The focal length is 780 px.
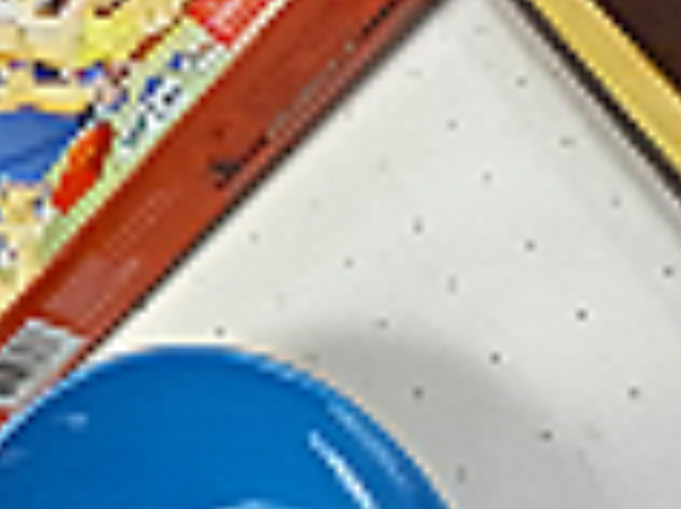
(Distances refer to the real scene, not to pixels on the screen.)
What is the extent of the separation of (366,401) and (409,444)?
19mm

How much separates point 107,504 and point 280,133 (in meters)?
0.132

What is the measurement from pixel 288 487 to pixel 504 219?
103 mm

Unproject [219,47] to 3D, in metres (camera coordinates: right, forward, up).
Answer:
(-0.037, 0.235, 0.063)

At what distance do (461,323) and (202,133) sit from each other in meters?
0.098

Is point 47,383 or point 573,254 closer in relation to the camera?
point 573,254

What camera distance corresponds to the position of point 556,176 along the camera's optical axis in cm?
24.4

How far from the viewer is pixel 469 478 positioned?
22.4 cm

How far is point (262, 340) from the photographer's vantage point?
261 millimetres

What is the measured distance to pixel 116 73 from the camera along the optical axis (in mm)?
248

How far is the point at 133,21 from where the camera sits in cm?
25.1

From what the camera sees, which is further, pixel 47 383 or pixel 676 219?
pixel 47 383

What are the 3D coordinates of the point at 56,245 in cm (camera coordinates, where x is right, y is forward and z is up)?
(-9.0, 23.8, 0.3)

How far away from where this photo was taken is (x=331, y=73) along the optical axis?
26.0 centimetres

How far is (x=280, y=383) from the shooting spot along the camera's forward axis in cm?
19.0

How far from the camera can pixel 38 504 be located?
0.219m

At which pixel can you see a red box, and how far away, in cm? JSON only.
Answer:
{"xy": [47, 125], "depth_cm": 25.4}

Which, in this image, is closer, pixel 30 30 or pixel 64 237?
pixel 64 237
